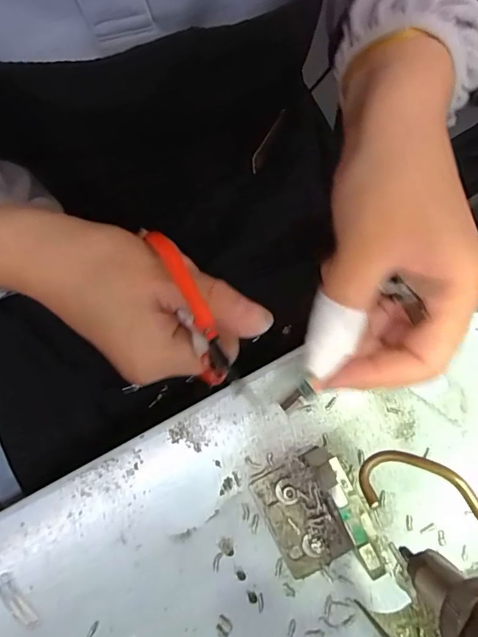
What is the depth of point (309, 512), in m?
0.185
